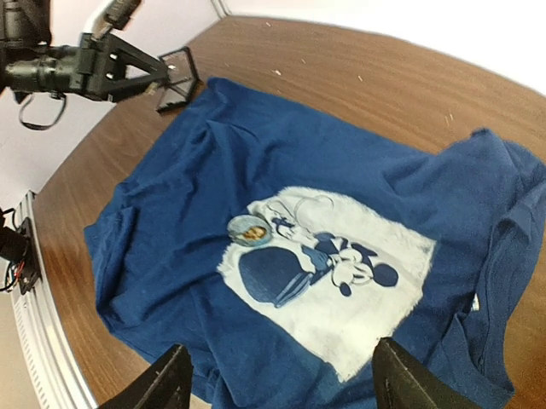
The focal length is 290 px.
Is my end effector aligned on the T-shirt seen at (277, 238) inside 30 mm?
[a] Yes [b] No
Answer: [b]
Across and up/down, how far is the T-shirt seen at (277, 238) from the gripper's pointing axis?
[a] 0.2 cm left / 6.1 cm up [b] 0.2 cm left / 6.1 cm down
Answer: [b]
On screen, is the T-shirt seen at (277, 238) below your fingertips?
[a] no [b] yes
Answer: [a]
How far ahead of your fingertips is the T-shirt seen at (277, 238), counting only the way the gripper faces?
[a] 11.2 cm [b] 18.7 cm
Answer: [b]
